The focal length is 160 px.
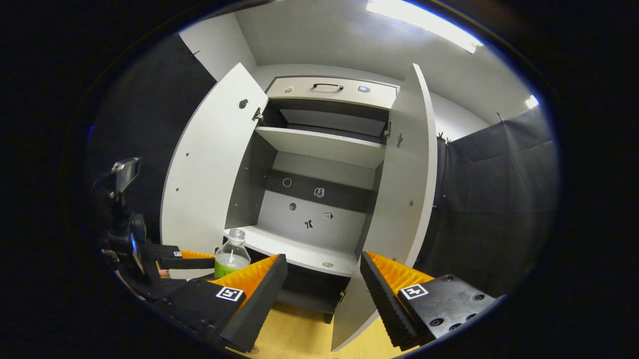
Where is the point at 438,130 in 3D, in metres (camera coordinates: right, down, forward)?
(1.075, -0.545, 1.092)

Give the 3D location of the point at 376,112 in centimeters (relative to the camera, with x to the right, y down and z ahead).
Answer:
(20.1, -28.9, 49.6)

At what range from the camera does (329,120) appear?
26.57 inches

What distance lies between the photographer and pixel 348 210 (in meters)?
0.687

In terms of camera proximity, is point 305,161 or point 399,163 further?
point 305,161

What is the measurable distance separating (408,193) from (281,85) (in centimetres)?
65.6

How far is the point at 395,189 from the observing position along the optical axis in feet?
0.955

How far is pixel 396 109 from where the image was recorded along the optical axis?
14.54 inches

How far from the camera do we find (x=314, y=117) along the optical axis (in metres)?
0.672

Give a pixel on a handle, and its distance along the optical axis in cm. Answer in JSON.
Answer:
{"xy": [328, 85], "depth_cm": 49.7}

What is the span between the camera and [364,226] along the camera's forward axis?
24.26 inches

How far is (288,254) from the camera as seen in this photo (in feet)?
1.541

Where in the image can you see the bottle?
(232, 257)

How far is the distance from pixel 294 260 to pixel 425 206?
1.359 ft

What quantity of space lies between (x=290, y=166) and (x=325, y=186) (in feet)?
0.673

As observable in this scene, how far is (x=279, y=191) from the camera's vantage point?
75.0 cm

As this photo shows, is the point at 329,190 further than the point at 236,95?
Yes

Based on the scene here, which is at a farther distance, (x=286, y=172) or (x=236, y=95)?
(x=286, y=172)

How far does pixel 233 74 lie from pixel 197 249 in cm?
60.7
